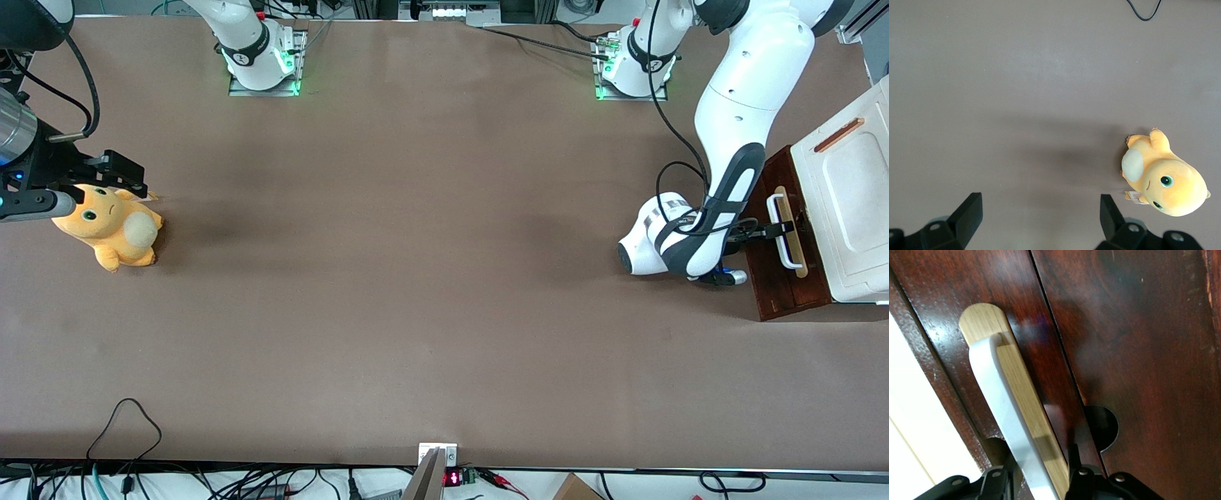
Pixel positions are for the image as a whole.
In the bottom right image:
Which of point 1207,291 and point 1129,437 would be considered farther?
point 1129,437

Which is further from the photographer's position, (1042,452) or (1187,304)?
(1042,452)

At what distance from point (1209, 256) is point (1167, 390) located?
0.086m

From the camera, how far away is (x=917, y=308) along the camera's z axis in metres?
0.131

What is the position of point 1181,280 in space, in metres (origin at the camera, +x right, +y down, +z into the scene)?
(0.078, -0.058, 0.126)

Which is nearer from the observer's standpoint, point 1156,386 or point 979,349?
point 979,349

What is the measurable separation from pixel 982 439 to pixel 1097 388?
0.095m

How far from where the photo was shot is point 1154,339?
137 mm

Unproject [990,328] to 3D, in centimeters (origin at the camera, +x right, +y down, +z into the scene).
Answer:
(-3.9, -2.9, 13.0)

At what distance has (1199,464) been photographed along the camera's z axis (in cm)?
16.8

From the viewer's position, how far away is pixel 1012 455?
13.6 cm

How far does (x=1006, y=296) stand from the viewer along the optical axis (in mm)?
129

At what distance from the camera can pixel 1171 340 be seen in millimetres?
137

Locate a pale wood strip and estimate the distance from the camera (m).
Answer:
[1021, 385], 0.139 m

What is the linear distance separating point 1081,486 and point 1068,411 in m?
0.059

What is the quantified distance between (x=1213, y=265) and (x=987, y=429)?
18.4cm

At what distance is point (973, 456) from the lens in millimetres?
165

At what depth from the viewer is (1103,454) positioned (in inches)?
6.42

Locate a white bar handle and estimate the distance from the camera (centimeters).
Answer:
[1000,396], 11.2 centimeters
